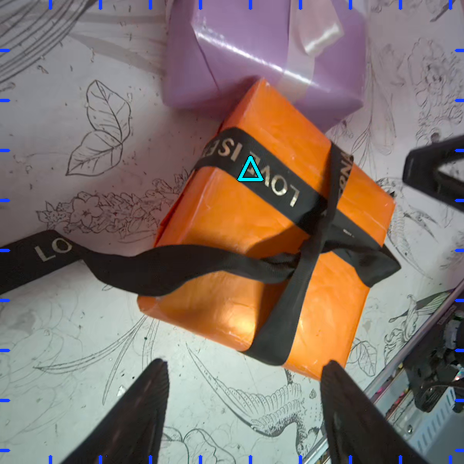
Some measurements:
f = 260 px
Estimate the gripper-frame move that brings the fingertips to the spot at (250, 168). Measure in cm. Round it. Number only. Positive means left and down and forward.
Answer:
(0, -5, 8)
